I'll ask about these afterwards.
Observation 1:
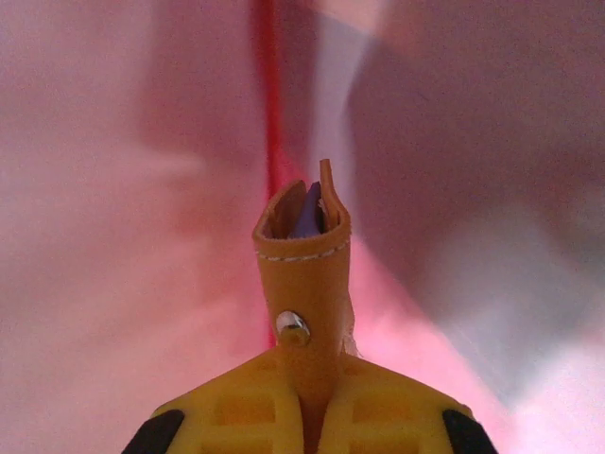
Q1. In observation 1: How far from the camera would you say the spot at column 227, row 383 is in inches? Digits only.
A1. 2.9

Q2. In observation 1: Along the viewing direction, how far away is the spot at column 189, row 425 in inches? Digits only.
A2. 2.3

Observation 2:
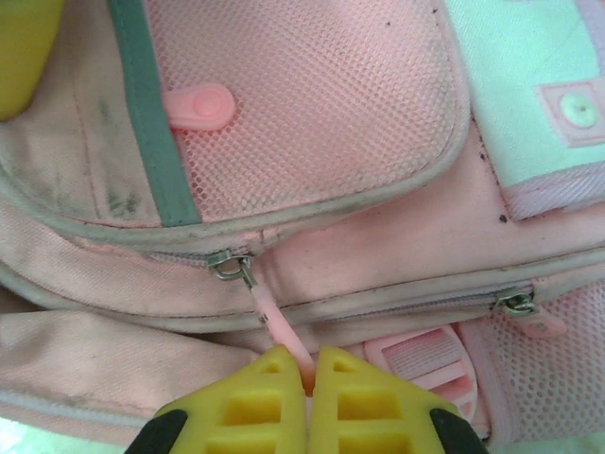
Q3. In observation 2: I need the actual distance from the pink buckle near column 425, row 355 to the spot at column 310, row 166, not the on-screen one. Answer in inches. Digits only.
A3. 2.8

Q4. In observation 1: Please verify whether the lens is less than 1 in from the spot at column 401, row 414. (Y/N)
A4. N

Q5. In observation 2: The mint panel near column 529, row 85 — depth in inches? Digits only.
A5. 4.9

